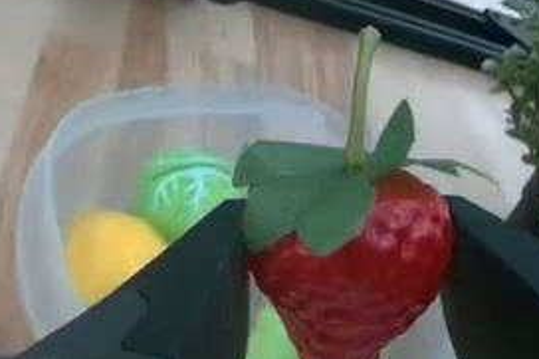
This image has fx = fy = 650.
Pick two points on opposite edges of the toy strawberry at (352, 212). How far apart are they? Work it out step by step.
True size ≈ 3.3 cm
Edges: (283, 143), (437, 295)
Size in pixels = √((437 - 283)² + (295 - 143)²) = 216 px
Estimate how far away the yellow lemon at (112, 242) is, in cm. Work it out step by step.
True size ≈ 3.1 cm
Edges: (70, 272), (143, 220)
Size in pixels = √((143 - 70)² + (272 - 220)²) = 90 px
Distance = focal length · true size / size in pixels = 650 · 3.1 / 90 = 22.4 cm
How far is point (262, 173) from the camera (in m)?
0.10
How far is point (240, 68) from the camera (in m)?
0.41
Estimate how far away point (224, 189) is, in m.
0.27
